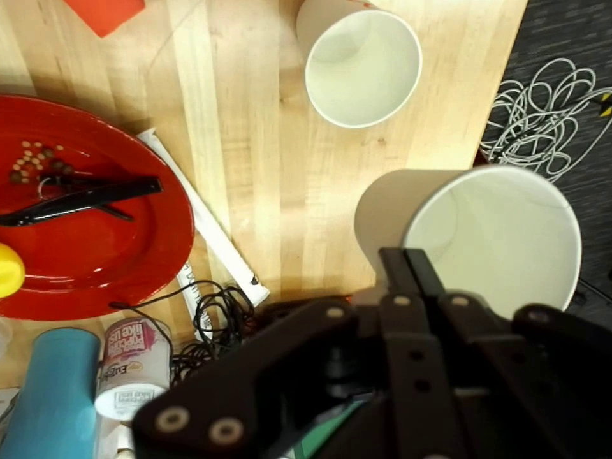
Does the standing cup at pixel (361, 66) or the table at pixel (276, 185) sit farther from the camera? table
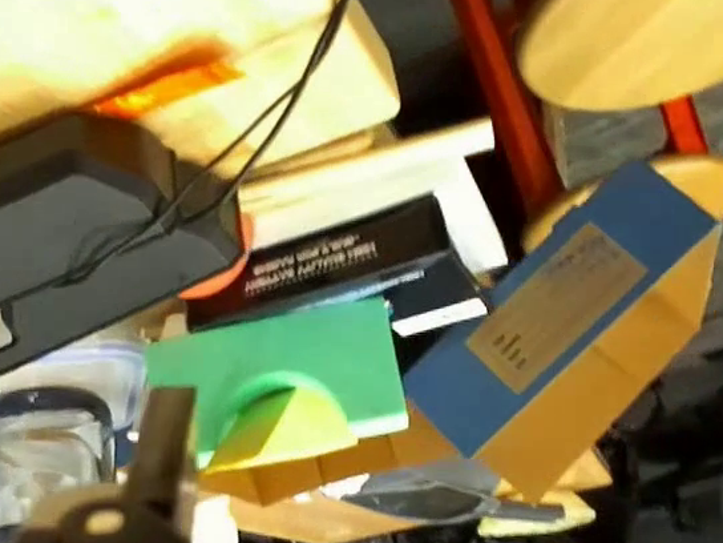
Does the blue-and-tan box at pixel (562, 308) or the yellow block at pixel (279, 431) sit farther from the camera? blue-and-tan box
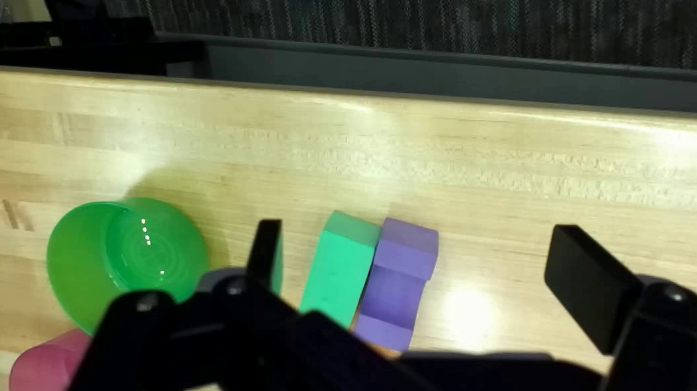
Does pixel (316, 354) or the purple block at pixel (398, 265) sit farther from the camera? purple block at pixel (398, 265)
